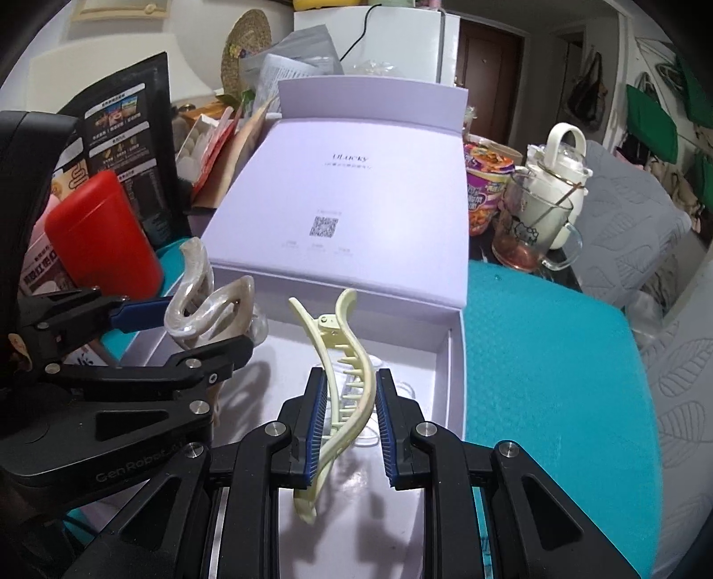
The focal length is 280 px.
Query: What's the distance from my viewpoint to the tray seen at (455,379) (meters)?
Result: About 0.156 m
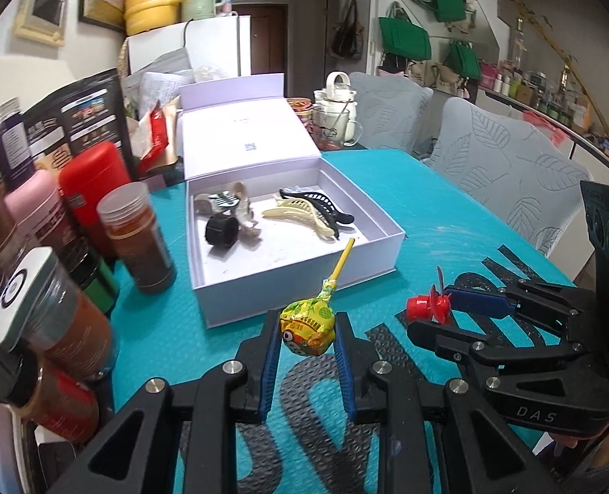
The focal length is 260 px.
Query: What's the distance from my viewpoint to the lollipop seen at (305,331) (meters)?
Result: About 0.103 m
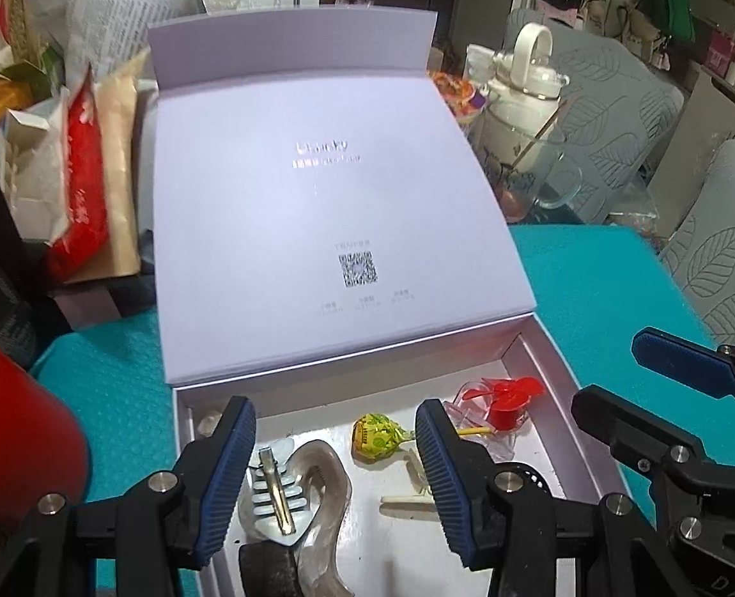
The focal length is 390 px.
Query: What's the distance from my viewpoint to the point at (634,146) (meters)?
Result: About 0.507 m
